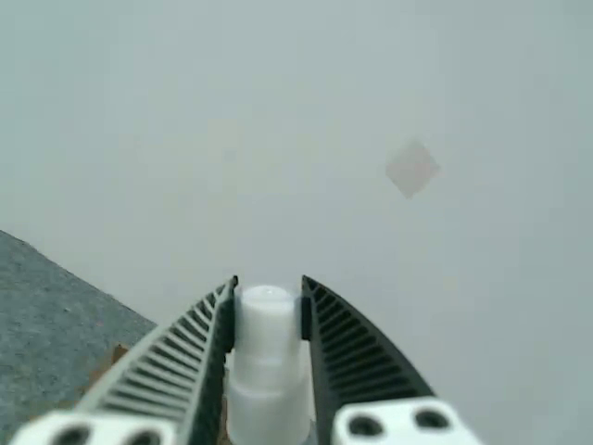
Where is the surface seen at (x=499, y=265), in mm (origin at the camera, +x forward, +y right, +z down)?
(637, 314, 68)

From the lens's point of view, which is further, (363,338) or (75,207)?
(75,207)

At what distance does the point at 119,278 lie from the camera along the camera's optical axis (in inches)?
21.10

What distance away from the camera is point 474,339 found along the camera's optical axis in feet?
2.226

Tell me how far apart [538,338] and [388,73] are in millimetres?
492

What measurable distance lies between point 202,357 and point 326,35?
490 mm

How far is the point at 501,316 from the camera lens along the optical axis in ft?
2.192

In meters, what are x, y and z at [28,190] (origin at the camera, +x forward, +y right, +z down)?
(0.483, -0.299, -0.034)

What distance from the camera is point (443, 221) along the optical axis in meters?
0.608

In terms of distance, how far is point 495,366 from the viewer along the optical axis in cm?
70.0

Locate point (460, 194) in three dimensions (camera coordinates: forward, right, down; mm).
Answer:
(597, 239, -37)

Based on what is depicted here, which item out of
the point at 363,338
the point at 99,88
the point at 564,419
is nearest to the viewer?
the point at 363,338

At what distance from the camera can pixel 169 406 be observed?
7.8 cm

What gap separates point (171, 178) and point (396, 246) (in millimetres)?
333

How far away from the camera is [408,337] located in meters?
0.684

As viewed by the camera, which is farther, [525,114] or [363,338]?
[525,114]

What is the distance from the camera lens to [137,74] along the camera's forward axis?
18.22 inches

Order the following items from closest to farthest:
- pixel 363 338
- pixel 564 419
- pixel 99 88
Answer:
pixel 363 338 → pixel 99 88 → pixel 564 419

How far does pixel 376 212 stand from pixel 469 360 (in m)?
0.305

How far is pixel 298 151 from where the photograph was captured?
1.798 feet

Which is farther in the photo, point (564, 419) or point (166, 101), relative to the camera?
point (564, 419)

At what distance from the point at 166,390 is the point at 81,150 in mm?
468

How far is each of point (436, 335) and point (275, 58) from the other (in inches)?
19.18
